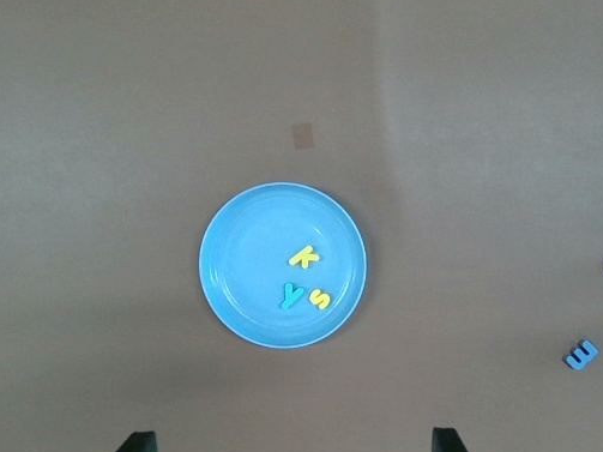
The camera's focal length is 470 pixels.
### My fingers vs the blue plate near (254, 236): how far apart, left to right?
Roughly 7.7 cm left.

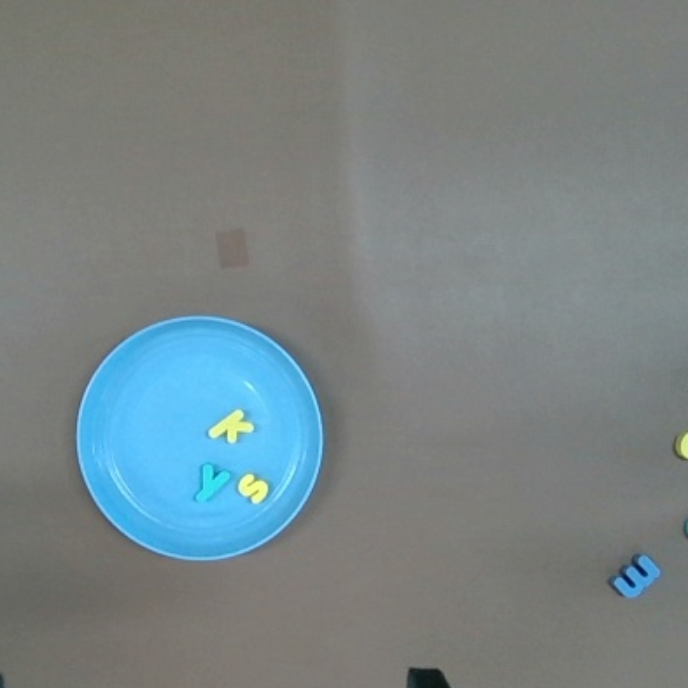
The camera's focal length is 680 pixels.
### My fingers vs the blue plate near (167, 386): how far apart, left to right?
Roughly 6.0 cm left.

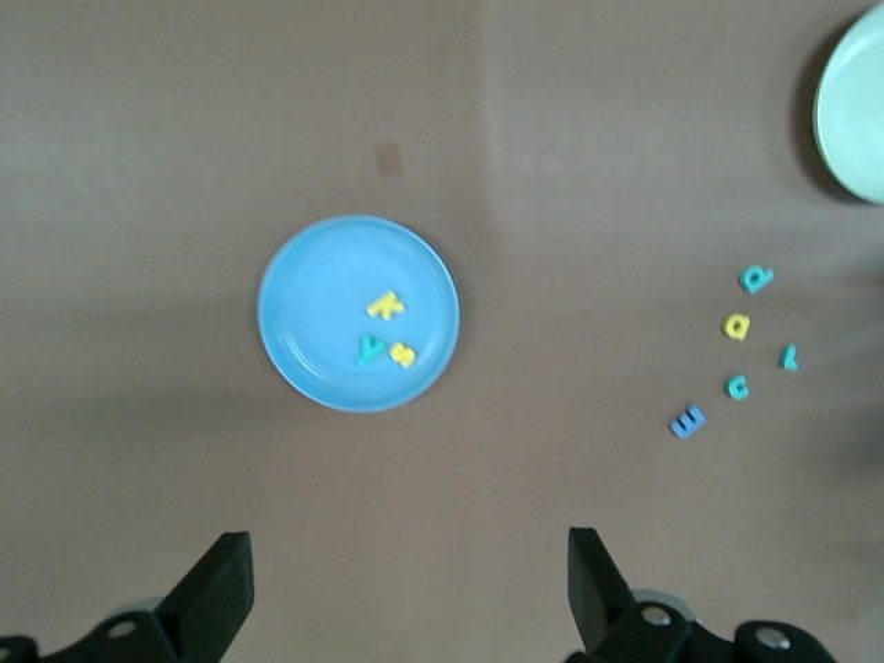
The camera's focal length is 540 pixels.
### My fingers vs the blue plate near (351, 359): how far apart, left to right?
Roughly 9.0 cm left.

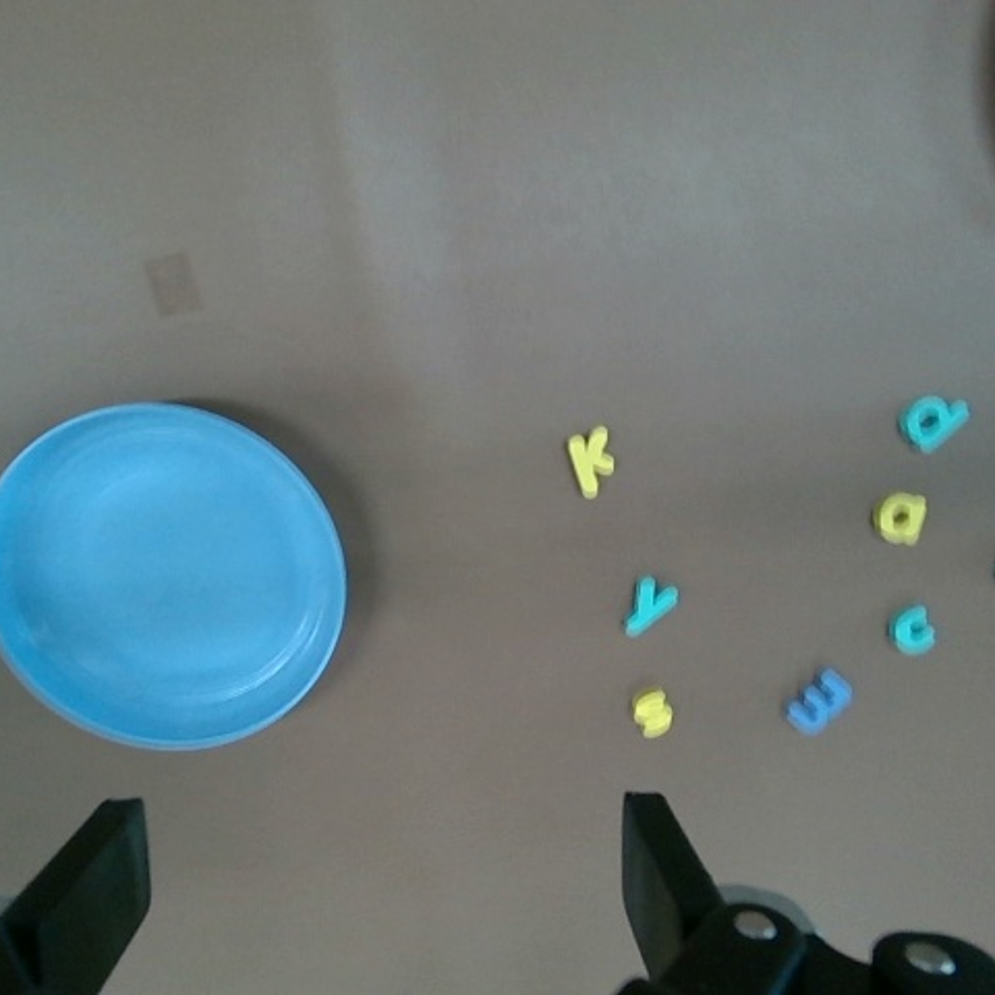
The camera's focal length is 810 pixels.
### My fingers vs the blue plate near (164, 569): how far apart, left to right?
Roughly 14.4 cm left.

